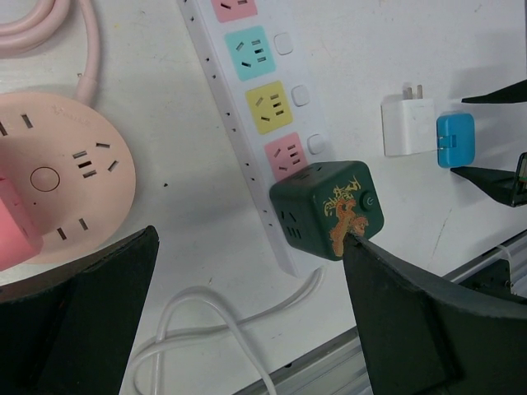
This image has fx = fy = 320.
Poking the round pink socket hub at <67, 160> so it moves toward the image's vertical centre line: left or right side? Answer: Left.
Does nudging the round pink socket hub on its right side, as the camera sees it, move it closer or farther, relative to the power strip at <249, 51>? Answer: Farther.
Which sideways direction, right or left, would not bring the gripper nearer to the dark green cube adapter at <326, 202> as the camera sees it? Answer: Left.
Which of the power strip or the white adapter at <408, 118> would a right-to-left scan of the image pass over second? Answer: The power strip.
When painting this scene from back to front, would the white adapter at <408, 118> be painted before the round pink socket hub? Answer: Yes.
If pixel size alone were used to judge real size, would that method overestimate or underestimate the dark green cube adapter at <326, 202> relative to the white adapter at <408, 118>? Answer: Overestimate.
